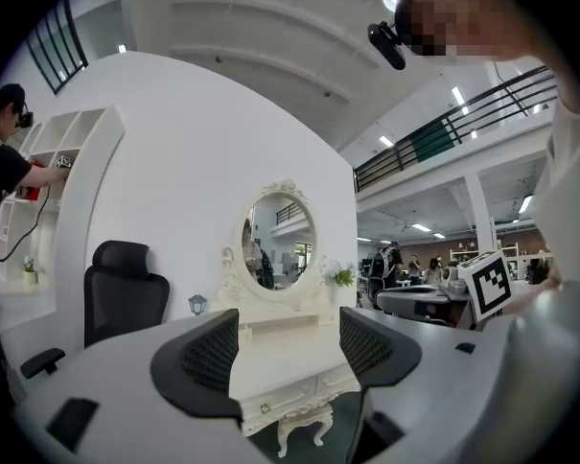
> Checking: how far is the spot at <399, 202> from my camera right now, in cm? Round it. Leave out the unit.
259
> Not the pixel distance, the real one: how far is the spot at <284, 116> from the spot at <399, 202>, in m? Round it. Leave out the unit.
2.82
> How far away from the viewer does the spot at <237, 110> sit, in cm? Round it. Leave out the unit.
89
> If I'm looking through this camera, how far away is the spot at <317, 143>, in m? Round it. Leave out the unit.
1.14
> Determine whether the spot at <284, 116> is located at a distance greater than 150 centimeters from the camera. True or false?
False.
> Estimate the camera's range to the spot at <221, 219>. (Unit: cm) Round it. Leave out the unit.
74
